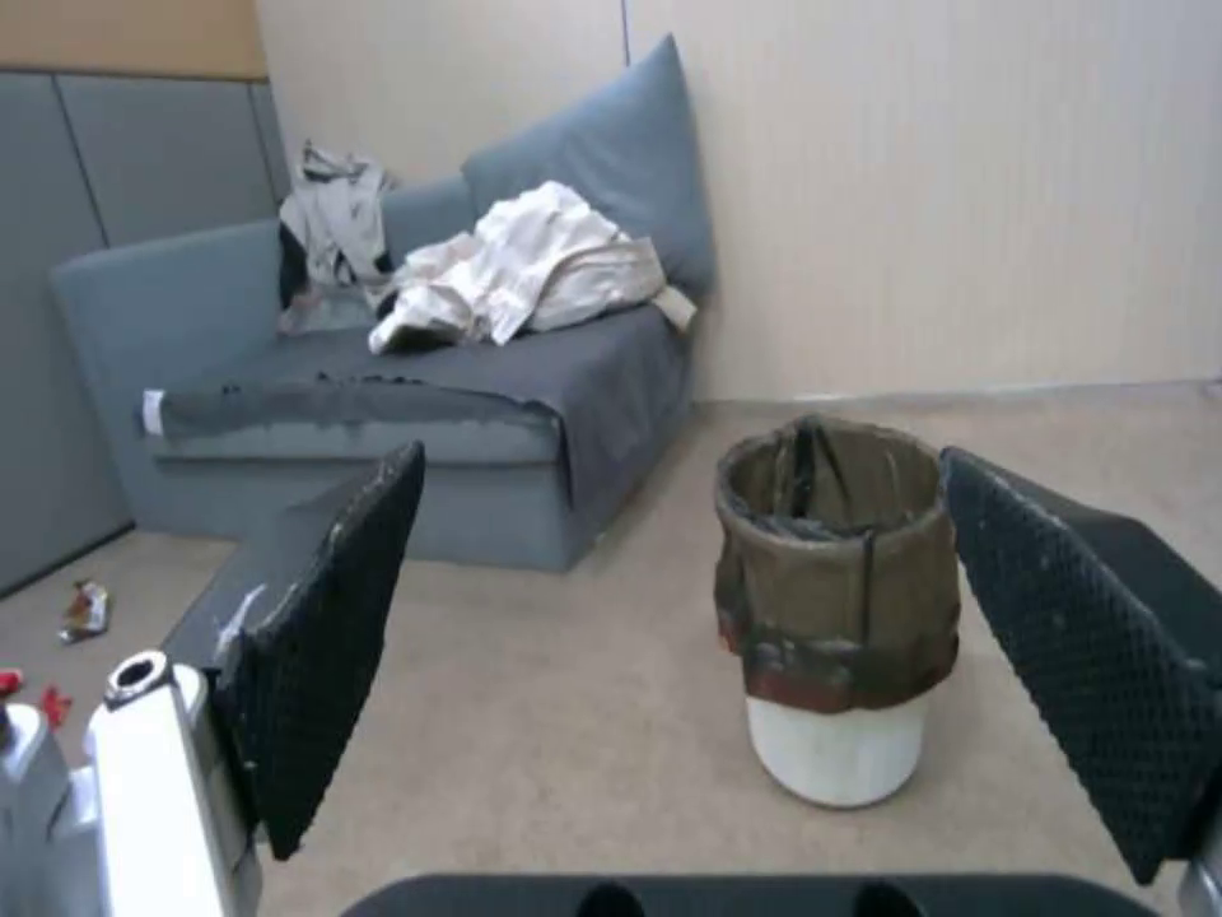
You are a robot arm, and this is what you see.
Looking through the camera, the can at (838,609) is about 584mm away.
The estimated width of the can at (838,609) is 242mm.
